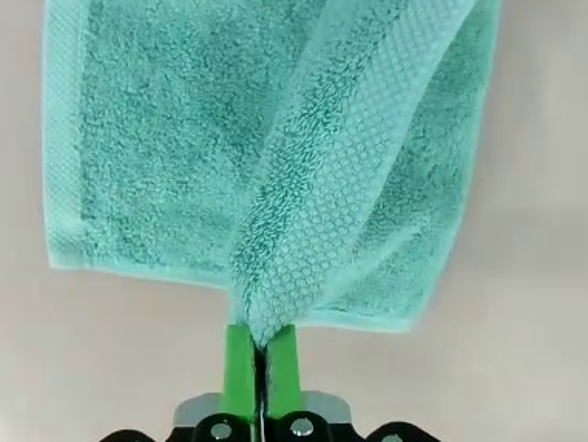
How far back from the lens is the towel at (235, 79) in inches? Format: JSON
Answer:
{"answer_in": 9.0}
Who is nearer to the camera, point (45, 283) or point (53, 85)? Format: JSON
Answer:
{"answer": "point (53, 85)"}
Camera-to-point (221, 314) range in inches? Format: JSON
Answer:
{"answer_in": 10.6}
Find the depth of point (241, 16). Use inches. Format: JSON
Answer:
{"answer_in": 8.7}
